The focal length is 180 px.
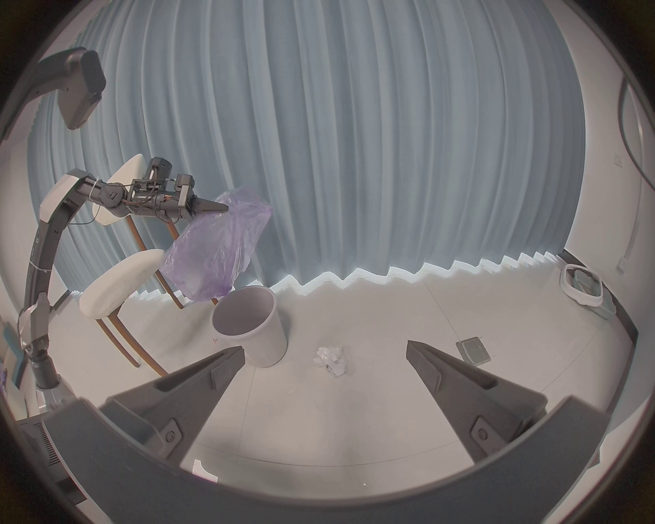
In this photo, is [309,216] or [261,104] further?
[309,216]

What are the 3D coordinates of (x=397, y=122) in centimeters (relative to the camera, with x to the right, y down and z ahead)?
(26.2, -52.3, 53.1)

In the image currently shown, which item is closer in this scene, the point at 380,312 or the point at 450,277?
the point at 380,312

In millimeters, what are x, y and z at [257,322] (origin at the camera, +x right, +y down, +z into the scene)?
(-289, 243, 684)

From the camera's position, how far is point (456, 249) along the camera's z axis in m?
0.846

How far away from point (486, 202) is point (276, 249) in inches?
43.99

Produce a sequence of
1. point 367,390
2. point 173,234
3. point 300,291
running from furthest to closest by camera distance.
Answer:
1. point 300,291
2. point 173,234
3. point 367,390

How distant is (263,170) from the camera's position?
68.7 centimetres

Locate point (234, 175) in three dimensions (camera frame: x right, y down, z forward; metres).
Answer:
(-0.365, -0.342, 0.609)

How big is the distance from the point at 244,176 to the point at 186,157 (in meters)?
0.267

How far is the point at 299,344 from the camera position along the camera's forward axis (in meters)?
0.663

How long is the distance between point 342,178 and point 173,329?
44.24 inches

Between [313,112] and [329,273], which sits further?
[329,273]

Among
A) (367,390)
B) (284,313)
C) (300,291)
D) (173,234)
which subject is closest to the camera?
(367,390)

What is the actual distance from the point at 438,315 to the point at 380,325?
10.93 inches

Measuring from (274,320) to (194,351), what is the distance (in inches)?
19.73

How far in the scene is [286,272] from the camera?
100.1 centimetres

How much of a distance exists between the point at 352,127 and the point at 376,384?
0.917m

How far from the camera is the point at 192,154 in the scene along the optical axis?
1.808ft

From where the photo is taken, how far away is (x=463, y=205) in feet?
2.348

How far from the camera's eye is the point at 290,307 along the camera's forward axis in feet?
2.752

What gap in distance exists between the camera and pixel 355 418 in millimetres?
418

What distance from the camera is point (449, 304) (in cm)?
74.1
